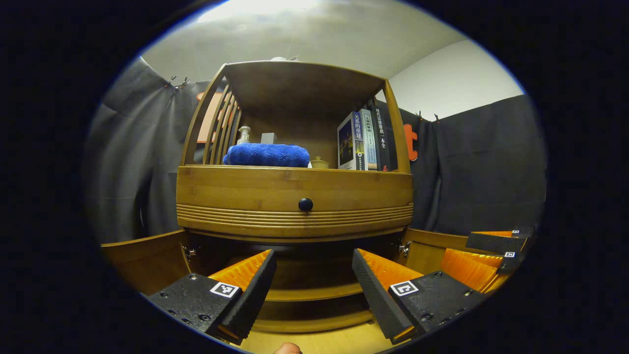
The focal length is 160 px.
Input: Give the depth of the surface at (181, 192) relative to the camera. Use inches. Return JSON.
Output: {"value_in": 9.2}
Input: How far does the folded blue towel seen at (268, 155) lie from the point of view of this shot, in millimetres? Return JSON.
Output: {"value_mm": 303}
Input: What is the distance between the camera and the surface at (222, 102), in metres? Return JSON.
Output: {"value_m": 0.414}
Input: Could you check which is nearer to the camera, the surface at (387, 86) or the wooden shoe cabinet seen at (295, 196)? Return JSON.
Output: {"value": "wooden shoe cabinet seen at (295, 196)"}
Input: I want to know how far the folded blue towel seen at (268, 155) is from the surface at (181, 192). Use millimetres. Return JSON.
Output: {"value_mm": 210}
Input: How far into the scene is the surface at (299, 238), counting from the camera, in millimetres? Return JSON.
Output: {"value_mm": 274}
